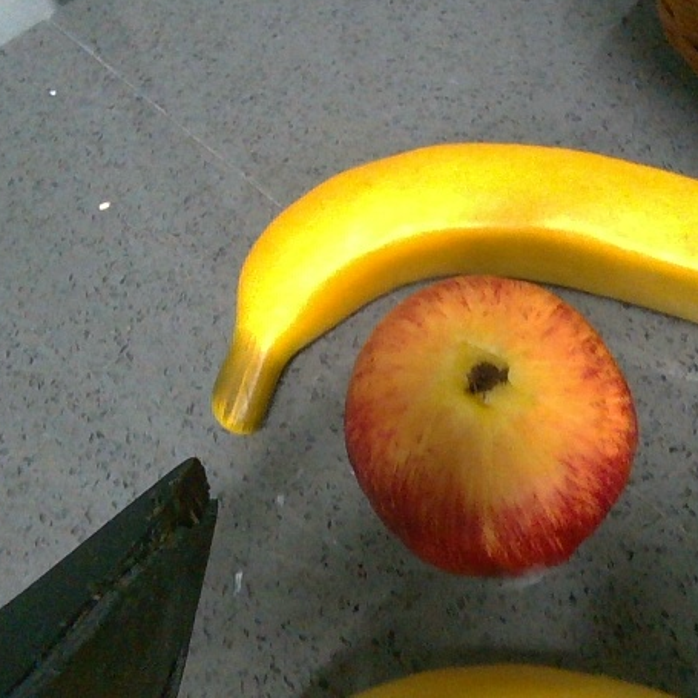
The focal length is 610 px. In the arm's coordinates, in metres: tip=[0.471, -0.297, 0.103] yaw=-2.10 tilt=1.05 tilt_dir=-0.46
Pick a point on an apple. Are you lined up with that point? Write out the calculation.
Apple: at (490, 424)
Going straight down, the gripper lands at: (453, 499)
Offset right in the image ≈ 0.008 m
Offset up in the image ≈ 0.015 m
Image right, in the arm's axes = (cos(yaw), sin(yaw)) = (cos(-2.10), sin(-2.10)) = (-0.505, -0.863)
Image up, in the arm's axes = (-sin(yaw), cos(yaw)) = (0.863, -0.505)
Move = offset right × image right + offset up × image up = 0.008 × (-0.505, -0.863) + 0.015 × (0.863, -0.505) = (0.009, -0.014) m
New position = tip + move = (0.471, -0.297) + (0.009, -0.014) = (0.480, -0.311) m
Length of the move = √(0.009² + (-0.014)²) = 0.017 m
Lined up (within 0.02 m)? 0.017 < 0.02, so yes
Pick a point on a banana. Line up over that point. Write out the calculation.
Banana: at (520, 230)
Going straight down, the gripper lands at: (453, 499)
Offset right in the image ≈ 0.021 m
Offset up in the image ≈ 0.083 m
Image right, in the arm's axes = (cos(yaw), sin(yaw)) = (cos(-2.10), sin(-2.10)) = (-0.505, -0.863)
Image up, in the arm's axes = (-sin(yaw), cos(yaw)) = (0.863, -0.505)
Move = offset right × image right + offset up × image up = 0.021 × (-0.505, -0.863) + 0.083 × (0.863, -0.505) = (0.061, -0.060) m
New position = tip + move = (0.471, -0.297) + (0.061, -0.060) = (0.532, -0.357) m
Length of the move = √(0.061² + (-0.060)²) = 0.086 m
Lined up already (within 0.02 m)? 0.086 ≥ 0.02, so no
